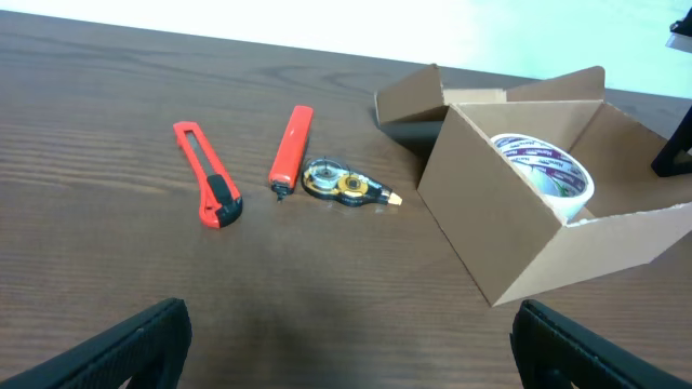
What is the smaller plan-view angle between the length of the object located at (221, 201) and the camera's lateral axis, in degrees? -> 62 degrees.
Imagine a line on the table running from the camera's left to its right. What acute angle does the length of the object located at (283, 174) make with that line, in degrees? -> 83 degrees.
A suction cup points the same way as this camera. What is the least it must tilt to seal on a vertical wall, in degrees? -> 43 degrees.
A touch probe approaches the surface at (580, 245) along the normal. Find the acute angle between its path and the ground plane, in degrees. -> 1 degree.
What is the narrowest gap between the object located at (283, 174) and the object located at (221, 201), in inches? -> 1.0 in.
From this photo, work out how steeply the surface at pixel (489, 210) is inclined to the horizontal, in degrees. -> 90 degrees.
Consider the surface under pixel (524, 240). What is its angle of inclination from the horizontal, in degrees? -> 86 degrees.
